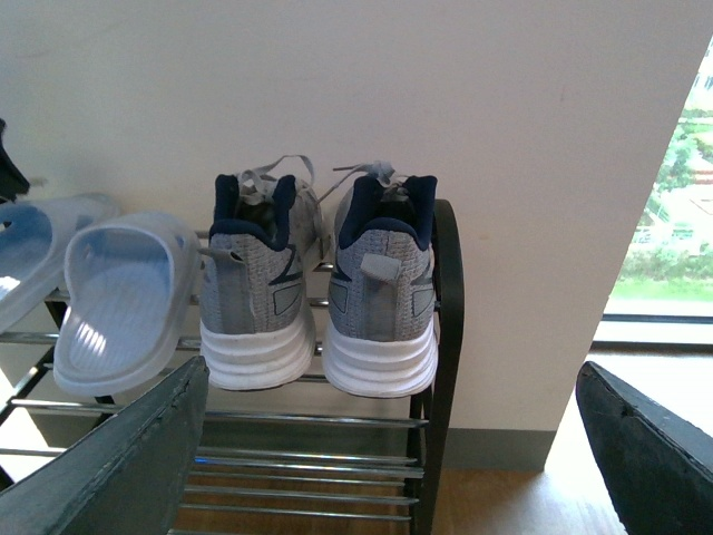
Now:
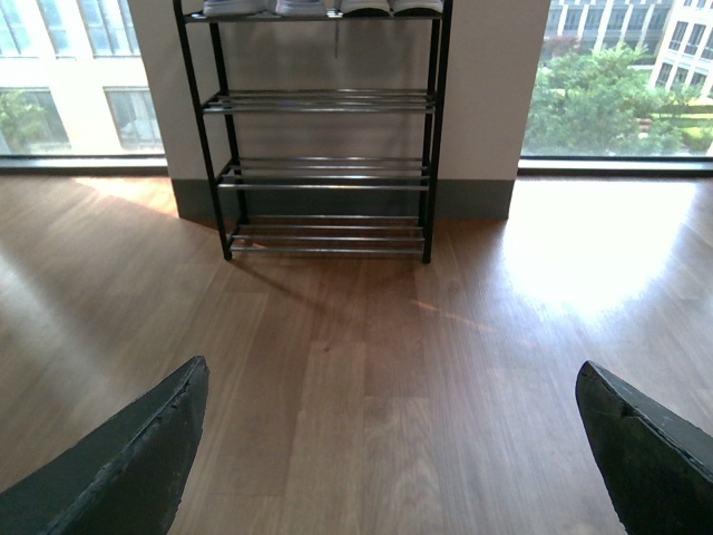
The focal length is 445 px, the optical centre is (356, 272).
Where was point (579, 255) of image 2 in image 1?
hidden
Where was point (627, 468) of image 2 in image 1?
on the gripper
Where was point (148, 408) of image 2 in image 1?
on the gripper
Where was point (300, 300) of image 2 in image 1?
hidden
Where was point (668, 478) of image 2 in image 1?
on the gripper
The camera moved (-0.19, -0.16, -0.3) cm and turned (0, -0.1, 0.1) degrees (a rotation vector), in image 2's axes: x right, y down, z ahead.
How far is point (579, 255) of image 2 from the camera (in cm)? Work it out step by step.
Match in image 1: hidden, so can't triangulate
Estimated depth ≈ 109.8 cm
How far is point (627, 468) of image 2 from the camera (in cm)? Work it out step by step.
Match in image 1: it moves with the camera, so can't triangulate
Estimated depth ≈ 8.2 cm
